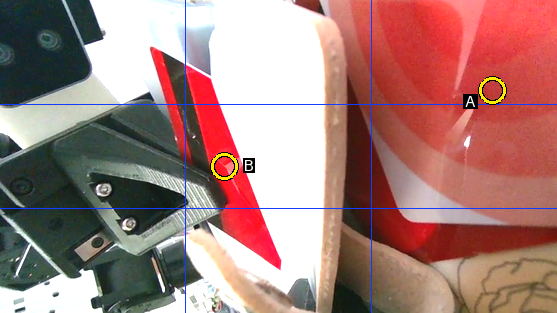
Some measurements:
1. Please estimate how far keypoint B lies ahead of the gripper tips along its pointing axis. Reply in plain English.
0.039m or so.
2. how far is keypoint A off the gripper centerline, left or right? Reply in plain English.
That's 0.018m right.
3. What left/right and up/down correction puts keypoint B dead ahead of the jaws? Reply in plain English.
0.038m left and 0.023m up, then it's aligned.
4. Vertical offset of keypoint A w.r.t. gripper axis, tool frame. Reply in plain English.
Moving 0.065m up aligns it.
